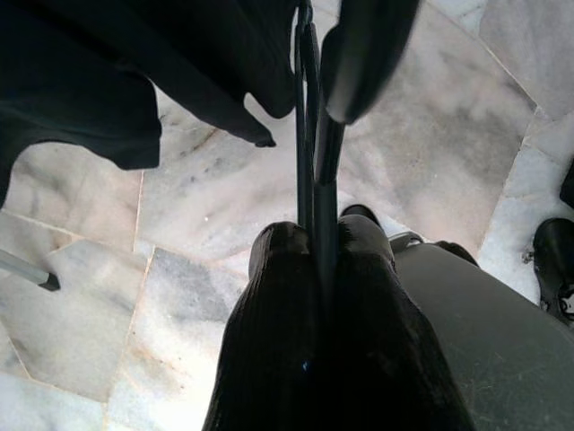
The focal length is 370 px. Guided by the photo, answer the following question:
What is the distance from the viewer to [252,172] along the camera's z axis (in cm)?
67.4

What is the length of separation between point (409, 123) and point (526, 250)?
30.2 centimetres

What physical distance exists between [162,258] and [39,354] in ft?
1.12

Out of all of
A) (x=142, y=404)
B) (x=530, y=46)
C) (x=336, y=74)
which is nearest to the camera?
(x=336, y=74)

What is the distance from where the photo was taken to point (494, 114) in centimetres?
63.4

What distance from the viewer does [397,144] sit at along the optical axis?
648 millimetres

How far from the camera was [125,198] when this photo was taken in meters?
0.70

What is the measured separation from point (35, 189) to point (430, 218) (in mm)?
769

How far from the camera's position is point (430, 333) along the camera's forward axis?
0.06 m

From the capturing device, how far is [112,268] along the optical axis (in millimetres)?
715

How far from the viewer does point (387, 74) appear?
0.06 meters

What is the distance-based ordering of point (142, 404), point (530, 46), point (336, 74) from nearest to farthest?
point (336, 74) → point (530, 46) → point (142, 404)

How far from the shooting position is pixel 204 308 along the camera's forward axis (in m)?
0.70

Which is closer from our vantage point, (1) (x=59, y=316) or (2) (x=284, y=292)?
(2) (x=284, y=292)

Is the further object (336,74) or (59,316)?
(59,316)

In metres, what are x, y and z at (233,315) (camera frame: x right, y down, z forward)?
(-0.011, 0.018, 0.065)

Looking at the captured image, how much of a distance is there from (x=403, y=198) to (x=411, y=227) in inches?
2.09

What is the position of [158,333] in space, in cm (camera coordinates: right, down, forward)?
(-26.3, 23.0, 71.1)

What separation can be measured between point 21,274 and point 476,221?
827mm

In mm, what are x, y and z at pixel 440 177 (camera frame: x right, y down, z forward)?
(261, -68, 644)

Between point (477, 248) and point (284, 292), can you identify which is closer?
point (284, 292)

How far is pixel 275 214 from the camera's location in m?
0.67

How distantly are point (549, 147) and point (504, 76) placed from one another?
14.5 centimetres
